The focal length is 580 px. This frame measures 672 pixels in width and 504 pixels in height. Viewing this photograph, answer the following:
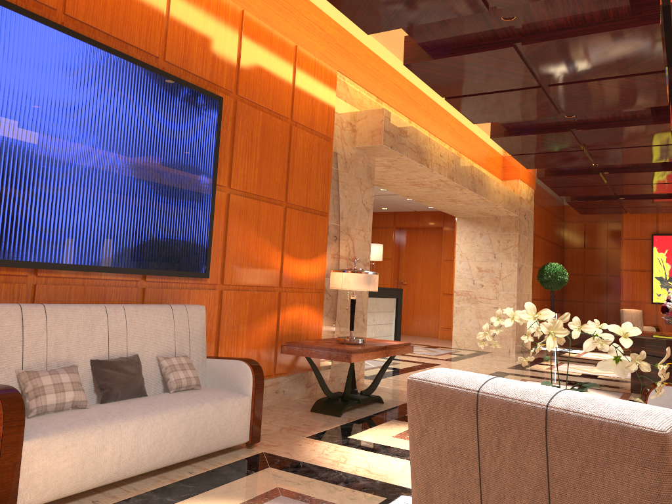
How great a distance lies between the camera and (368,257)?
23.0ft

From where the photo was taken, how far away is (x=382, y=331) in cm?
1084

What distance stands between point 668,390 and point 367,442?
2086mm

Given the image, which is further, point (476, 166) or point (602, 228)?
point (602, 228)

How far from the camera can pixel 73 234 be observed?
354cm

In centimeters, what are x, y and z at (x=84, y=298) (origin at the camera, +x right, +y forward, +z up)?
(-158, 366, -44)

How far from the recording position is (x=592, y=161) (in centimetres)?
916

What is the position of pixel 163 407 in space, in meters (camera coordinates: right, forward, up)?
(-0.99, 3.34, -1.02)

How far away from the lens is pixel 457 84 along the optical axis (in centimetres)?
604

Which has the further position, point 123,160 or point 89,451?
point 123,160

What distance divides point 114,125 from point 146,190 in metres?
0.49

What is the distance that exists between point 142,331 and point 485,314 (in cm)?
931

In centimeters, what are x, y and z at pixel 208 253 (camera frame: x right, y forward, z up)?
(-99, 452, -19)

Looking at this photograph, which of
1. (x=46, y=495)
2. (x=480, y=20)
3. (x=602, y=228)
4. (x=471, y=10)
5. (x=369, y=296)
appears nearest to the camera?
(x=46, y=495)

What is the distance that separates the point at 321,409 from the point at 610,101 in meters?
4.45

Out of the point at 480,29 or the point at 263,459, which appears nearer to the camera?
the point at 263,459

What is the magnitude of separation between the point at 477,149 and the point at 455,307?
352 centimetres

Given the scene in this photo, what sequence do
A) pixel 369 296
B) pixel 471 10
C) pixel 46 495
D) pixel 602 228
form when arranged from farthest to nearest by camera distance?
pixel 602 228
pixel 369 296
pixel 471 10
pixel 46 495

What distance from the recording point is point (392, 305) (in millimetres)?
11203

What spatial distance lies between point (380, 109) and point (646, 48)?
2.72m

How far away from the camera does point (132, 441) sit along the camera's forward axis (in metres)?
3.06

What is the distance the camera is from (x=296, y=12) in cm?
570

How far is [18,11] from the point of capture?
3246mm
